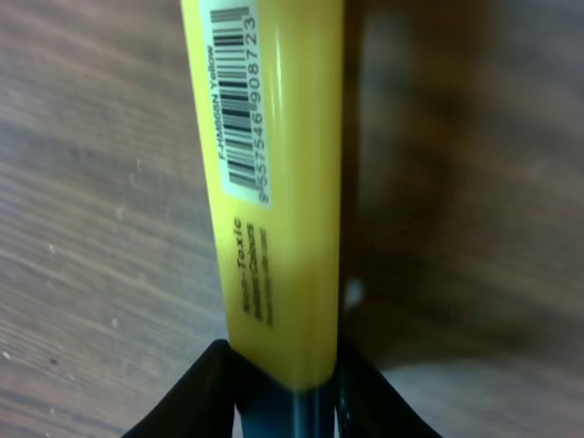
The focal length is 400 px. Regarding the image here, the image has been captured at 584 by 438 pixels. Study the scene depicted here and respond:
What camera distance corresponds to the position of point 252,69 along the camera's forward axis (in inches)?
2.29

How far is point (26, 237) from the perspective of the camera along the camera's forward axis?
10.9 cm

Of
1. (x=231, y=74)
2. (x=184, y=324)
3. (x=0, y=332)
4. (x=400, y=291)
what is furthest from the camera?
(x=0, y=332)

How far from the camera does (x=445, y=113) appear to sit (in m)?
0.07

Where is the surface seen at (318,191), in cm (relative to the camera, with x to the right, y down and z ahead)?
(0.4, -0.4, 6.3)

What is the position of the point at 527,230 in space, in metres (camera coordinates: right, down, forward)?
(0.044, 0.002, 0.073)

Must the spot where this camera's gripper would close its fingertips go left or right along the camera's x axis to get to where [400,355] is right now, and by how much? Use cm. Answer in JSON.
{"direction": "right", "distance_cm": 2.6}

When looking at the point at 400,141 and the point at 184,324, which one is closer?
the point at 400,141

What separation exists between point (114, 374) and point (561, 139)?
134mm

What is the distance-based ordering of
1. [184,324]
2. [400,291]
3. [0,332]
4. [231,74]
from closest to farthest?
[231,74]
[400,291]
[184,324]
[0,332]

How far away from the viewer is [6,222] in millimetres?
108

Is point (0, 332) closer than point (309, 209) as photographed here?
No

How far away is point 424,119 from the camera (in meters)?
0.07

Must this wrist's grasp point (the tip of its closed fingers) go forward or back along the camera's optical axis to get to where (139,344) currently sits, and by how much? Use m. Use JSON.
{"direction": "forward", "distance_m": 0.021}

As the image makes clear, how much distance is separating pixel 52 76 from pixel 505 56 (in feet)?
0.29

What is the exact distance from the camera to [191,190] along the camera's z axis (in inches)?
3.47

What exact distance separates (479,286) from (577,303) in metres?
0.02

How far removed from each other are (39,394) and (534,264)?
0.541 ft

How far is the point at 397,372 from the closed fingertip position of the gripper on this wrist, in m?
0.03

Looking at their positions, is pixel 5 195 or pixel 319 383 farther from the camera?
pixel 5 195

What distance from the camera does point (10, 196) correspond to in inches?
4.09

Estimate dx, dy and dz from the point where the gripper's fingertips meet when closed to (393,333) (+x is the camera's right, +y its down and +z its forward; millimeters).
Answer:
(24, -8, -4)

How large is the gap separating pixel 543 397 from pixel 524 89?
68mm

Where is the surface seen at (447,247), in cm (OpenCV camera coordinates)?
(3.1, 0.6, 7.8)

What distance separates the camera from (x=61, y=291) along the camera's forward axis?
0.12 metres

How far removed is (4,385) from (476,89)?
0.18 m

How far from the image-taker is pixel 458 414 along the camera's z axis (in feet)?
0.31
